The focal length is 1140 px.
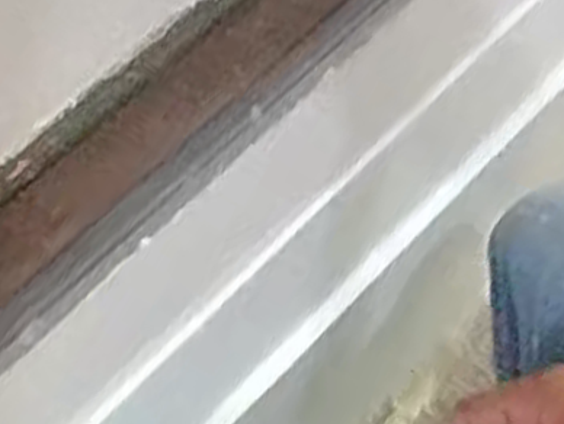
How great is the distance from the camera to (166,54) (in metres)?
0.458

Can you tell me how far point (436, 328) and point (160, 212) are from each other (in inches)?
17.28

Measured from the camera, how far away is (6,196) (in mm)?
438

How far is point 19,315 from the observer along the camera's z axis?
49.0 centimetres

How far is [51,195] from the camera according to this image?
466 millimetres

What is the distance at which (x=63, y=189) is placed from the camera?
1.541 ft

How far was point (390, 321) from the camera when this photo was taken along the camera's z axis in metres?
0.841

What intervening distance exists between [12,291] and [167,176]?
7.9 cm

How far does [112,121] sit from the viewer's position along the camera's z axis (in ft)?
1.522

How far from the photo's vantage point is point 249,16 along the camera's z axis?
1.556 feet

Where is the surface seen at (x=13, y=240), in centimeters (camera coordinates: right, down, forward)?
(-10.4, 1.1, 46.6)

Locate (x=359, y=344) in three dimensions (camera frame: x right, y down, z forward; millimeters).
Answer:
(57, 97, 844)

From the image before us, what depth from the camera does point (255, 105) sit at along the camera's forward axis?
51.4cm

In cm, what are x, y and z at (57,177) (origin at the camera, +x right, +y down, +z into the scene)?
(-8.7, -1.4, 46.3)

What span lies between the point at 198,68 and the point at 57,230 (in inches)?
3.41
